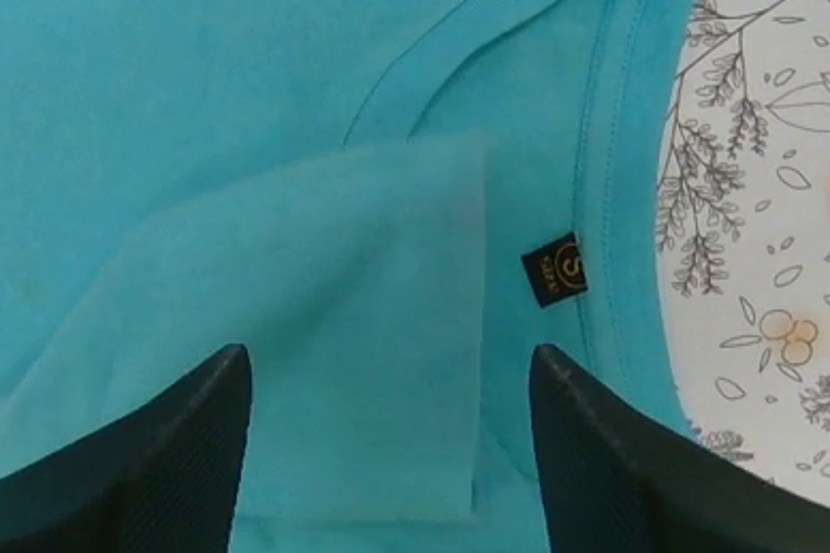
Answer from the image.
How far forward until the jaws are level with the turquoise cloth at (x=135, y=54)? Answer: About 4.9 inches.
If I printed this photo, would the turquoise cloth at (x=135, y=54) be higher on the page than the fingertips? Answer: Yes.
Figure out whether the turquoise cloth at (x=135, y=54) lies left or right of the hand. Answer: Left.
